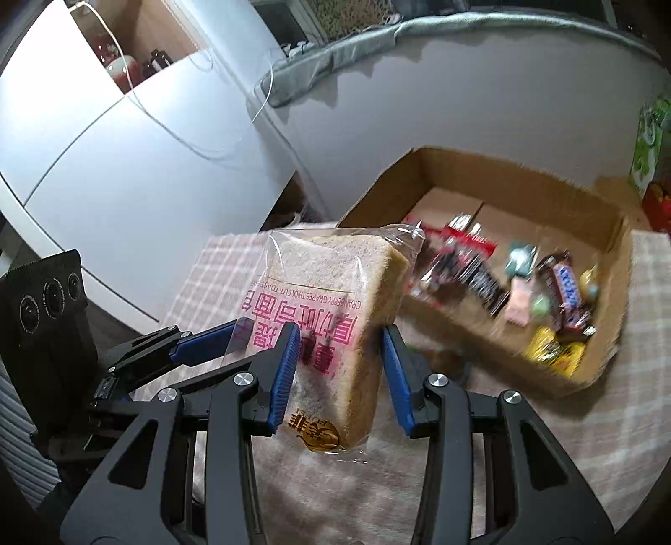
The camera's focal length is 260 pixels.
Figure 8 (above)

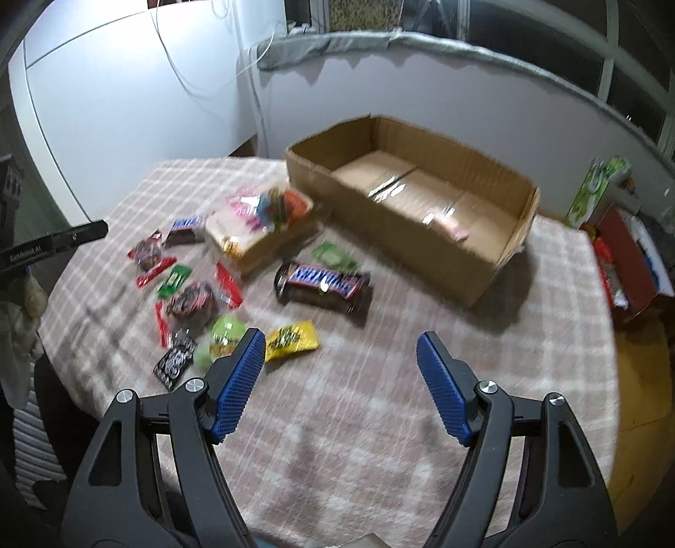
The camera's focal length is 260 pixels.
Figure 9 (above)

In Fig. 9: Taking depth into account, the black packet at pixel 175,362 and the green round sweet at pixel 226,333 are 5.9 centimetres apart.
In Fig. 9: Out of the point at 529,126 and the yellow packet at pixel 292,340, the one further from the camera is the point at 529,126.
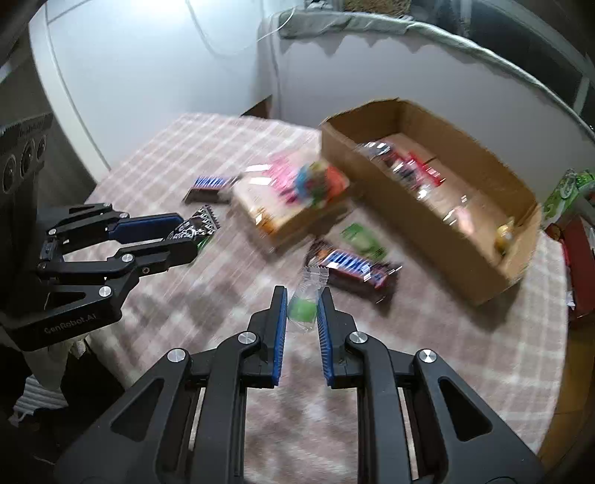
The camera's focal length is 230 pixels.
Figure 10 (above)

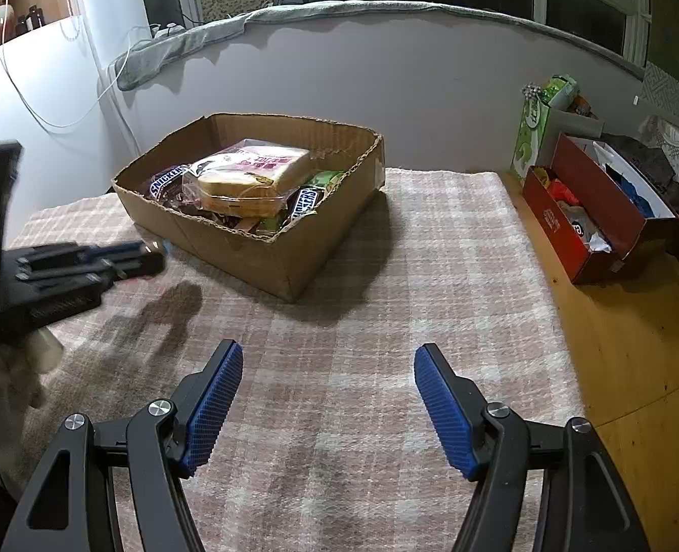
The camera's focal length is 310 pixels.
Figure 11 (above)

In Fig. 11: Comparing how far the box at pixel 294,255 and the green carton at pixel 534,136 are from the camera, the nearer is the box.
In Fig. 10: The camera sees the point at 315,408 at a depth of 13.6 centimetres.
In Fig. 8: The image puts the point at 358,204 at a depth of 25.9 centimetres.
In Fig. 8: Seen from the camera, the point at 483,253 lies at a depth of 20.5 centimetres.
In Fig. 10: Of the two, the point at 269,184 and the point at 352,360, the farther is the point at 269,184.
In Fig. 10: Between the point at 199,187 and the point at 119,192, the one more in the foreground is the point at 199,187.
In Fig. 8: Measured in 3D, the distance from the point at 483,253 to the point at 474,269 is 2.1 centimetres.
